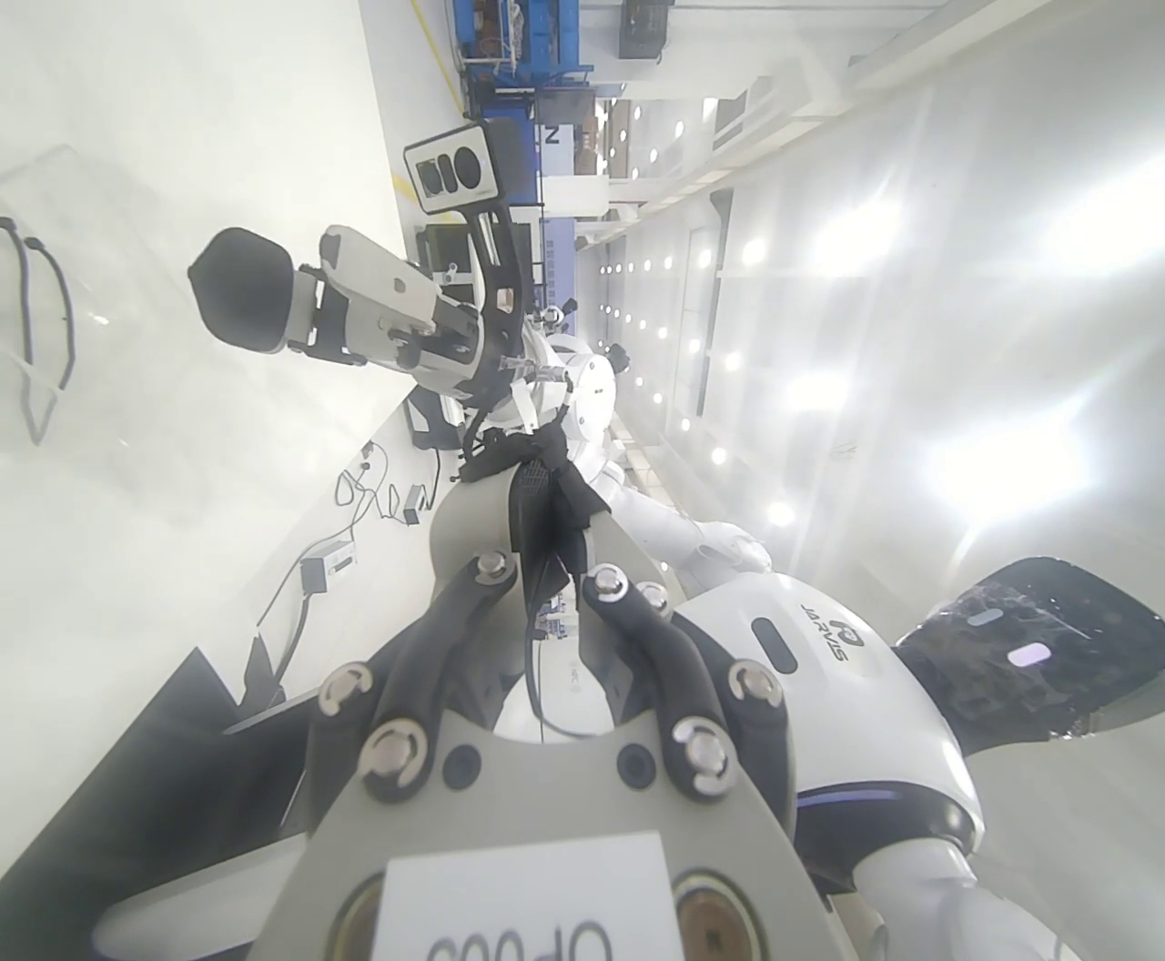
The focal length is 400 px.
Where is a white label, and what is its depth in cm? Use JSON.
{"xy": [596, 899], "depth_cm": 4.5}
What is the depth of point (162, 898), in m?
0.442
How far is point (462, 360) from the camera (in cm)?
22.9
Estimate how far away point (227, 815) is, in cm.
56.2
